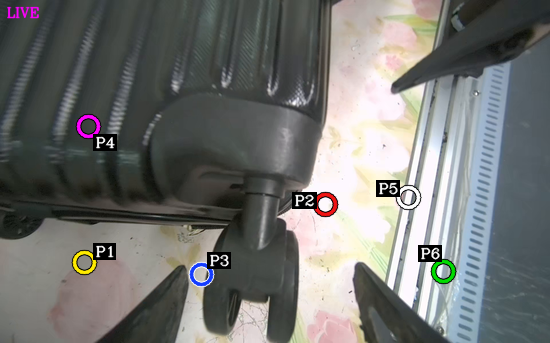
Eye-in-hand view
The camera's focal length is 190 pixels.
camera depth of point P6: 27.5 cm.
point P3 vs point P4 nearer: Point P4.
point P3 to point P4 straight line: 24.9 cm.
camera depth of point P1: 27.0 cm.
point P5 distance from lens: 29.6 cm.
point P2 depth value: 29.1 cm.
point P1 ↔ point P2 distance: 35.3 cm.
